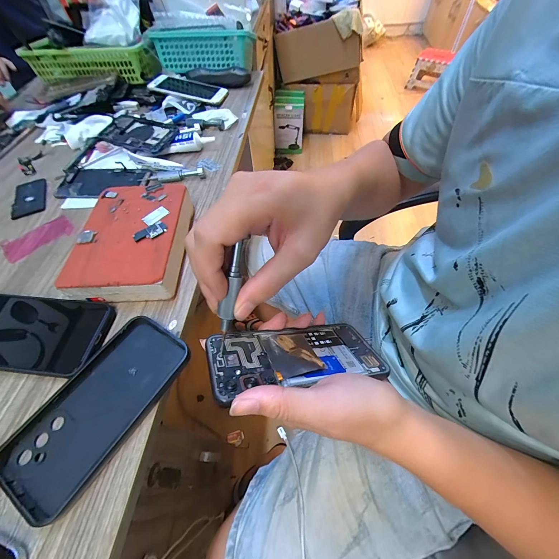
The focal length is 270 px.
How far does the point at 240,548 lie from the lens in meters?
0.34

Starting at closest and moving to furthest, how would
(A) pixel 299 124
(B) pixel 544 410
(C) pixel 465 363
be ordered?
(B) pixel 544 410, (C) pixel 465 363, (A) pixel 299 124

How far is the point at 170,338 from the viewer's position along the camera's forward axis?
28.0 cm

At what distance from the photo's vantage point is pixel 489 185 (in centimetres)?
22.9

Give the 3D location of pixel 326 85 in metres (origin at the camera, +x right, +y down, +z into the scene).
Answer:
(0.276, -1.127, 1.564)

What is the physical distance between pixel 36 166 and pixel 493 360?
71.5 cm

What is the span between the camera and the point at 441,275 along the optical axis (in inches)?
11.11

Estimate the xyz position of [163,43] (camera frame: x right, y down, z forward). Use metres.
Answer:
(-0.252, -0.514, 0.586)

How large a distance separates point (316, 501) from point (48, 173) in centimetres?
65.3

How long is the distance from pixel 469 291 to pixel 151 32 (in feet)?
2.60

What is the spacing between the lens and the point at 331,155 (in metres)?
1.75

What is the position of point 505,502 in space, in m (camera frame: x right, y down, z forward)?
(0.166, 0.164, 0.198)

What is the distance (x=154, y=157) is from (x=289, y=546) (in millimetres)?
585

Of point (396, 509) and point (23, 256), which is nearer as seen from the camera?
point (396, 509)

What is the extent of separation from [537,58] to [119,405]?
434 mm

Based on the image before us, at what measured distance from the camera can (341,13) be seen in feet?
4.15

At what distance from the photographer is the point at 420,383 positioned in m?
0.34

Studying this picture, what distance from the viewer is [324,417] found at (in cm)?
17.5

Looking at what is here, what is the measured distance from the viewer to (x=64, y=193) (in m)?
0.43

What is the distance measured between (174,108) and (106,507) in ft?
2.10

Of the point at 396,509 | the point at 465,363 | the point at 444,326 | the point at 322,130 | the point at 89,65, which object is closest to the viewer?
the point at 465,363

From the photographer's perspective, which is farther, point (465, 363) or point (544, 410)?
point (465, 363)

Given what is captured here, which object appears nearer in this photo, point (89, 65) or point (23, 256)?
point (23, 256)
